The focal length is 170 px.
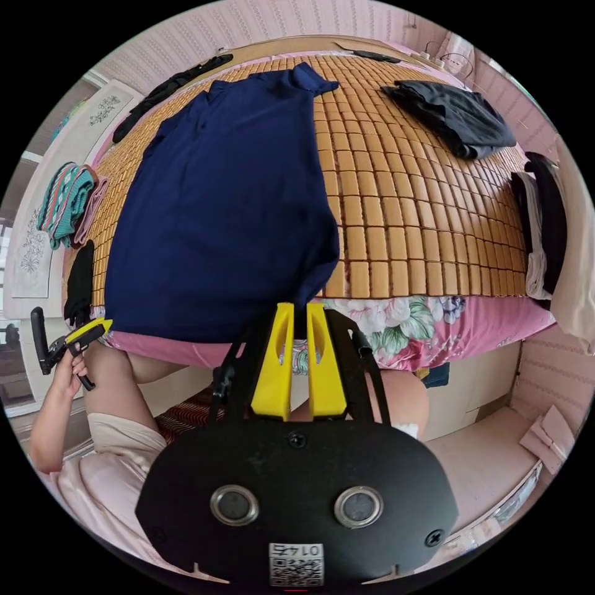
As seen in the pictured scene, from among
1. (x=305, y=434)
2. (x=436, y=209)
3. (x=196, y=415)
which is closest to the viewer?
(x=305, y=434)

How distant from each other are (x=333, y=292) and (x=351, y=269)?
31 millimetres

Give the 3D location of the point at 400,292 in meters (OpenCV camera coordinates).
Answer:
(0.111, -0.012, 0.171)

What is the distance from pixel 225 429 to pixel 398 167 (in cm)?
29.7

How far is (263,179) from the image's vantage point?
0.586 ft

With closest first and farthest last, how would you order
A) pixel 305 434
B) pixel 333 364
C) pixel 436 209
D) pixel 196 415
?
pixel 305 434 → pixel 333 364 → pixel 436 209 → pixel 196 415

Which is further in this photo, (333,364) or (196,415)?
(196,415)

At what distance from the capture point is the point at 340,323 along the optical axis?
0.314 feet

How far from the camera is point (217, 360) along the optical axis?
0.212 m

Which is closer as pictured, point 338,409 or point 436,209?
point 338,409

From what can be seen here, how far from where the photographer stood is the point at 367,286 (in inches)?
6.90

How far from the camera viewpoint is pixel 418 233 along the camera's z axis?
0.544 ft

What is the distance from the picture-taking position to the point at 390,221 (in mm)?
171

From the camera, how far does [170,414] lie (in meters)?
0.369

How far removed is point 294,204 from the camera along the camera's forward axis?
17.7 centimetres

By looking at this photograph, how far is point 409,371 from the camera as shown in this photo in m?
0.207

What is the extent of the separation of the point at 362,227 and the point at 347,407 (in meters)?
0.179

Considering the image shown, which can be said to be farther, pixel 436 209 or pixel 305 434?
pixel 436 209

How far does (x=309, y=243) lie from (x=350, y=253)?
46 millimetres

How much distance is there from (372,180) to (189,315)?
0.956 feet

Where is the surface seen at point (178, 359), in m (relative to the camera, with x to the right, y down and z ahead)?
(-0.192, 0.089, 0.228)

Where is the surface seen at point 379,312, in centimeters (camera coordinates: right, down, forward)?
(8.8, 1.0, 17.9)

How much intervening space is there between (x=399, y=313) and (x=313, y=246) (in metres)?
0.120
